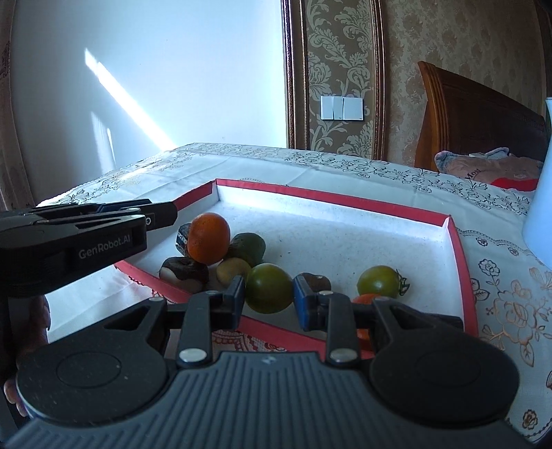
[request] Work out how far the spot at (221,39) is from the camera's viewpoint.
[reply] ~745 mm.
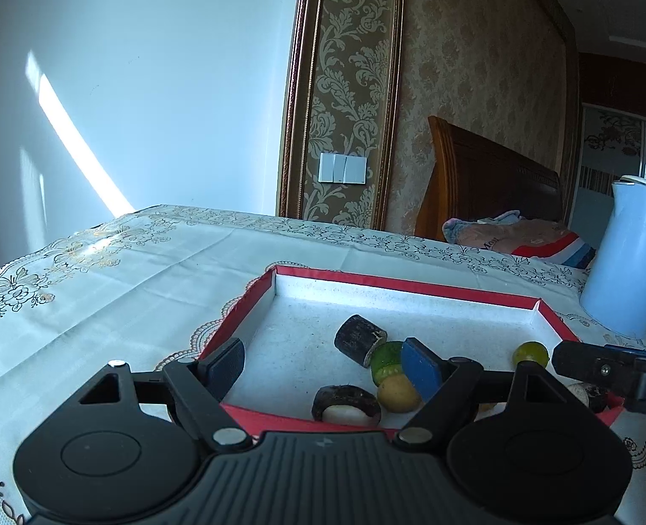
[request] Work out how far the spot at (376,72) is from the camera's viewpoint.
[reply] ~901 mm.
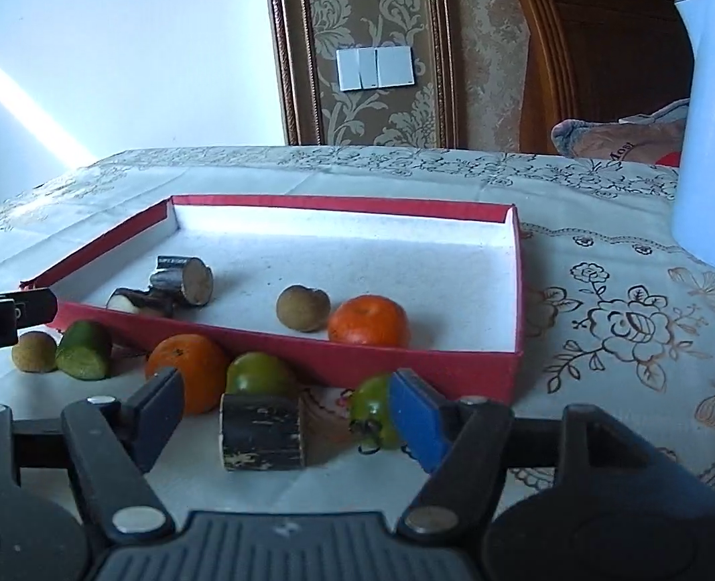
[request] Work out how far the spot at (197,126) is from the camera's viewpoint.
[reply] ~977 mm.
